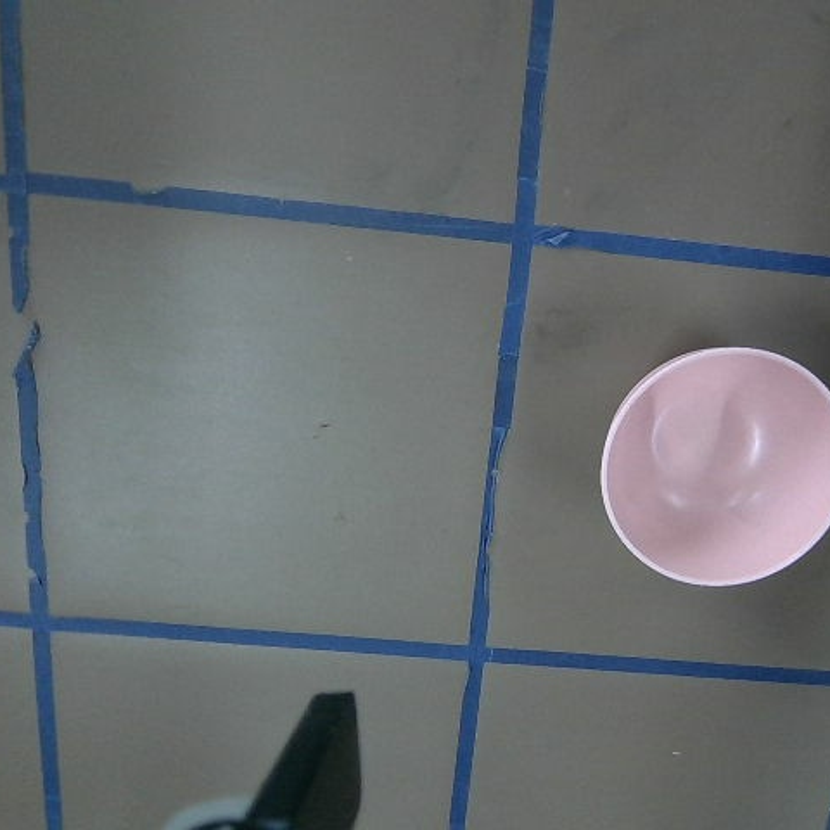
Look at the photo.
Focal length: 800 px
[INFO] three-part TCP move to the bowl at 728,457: 9 cm right, 1 cm up, 27 cm forward.
